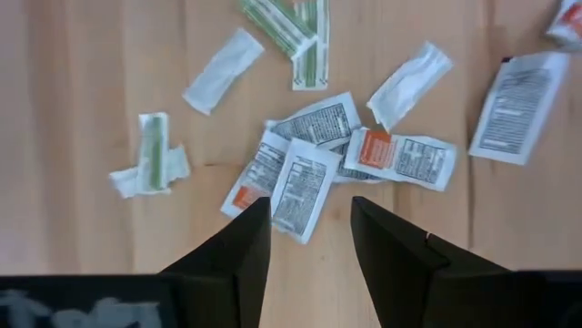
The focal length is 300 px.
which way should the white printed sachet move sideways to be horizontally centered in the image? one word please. left
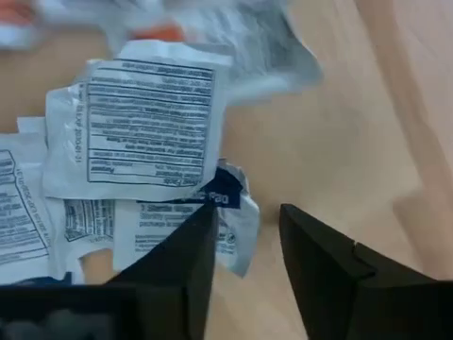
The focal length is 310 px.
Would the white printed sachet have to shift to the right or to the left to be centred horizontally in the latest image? right
